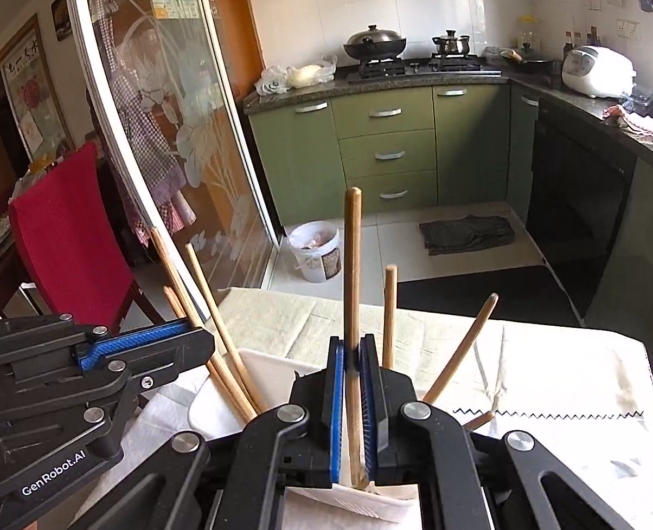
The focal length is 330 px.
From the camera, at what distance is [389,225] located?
182.4cm

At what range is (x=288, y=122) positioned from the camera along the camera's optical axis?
1475 millimetres

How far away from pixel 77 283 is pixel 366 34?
5.247 feet

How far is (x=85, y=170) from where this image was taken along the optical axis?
839 mm

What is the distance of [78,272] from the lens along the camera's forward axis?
0.840 metres

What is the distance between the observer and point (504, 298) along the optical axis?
123.9 cm

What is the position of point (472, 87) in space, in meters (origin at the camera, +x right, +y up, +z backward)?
(0.657, 0.823, -1.277)

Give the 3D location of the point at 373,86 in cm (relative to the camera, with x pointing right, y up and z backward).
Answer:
(20.0, 79.8, -133.7)

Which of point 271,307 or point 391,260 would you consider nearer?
point 271,307

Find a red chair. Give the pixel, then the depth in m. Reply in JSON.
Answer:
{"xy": [67, 236], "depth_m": 0.776}

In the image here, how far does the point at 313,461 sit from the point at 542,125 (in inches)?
56.48

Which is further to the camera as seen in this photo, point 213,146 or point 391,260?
point 391,260

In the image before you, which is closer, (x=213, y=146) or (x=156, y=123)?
(x=156, y=123)

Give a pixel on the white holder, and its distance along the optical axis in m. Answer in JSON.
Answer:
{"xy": [262, 371], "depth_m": 0.211}

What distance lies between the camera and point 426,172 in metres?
1.605

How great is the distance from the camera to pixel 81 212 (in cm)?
84.2

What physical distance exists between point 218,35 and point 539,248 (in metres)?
1.760

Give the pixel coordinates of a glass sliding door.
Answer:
(159, 100)

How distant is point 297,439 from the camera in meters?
0.077

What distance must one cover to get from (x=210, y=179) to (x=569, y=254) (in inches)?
55.16
